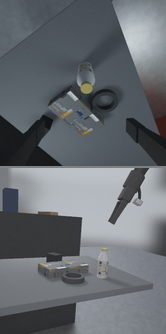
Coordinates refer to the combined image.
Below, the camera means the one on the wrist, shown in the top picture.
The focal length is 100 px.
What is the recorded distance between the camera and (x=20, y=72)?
1.312ft

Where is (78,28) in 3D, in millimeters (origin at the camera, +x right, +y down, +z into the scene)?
(-14, -174, 332)

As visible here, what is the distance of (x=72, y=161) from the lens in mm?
699

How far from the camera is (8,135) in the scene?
63.5 centimetres

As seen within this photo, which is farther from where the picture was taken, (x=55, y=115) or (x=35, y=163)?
(x=35, y=163)

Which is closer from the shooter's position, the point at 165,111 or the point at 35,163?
the point at 35,163

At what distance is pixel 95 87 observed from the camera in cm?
43.3

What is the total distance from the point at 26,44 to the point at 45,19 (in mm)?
704

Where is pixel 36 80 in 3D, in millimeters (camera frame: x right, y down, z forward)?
(-192, -11, 416)

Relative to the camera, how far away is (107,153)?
65.1 centimetres

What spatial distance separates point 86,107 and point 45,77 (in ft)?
0.68

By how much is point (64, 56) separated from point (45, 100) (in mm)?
224

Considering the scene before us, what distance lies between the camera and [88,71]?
30.0 centimetres

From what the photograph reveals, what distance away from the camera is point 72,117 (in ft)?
1.48

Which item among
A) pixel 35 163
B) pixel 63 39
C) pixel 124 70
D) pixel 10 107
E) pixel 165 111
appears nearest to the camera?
pixel 63 39

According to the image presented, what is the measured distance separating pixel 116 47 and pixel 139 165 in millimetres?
808

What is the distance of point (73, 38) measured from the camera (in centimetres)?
34.5
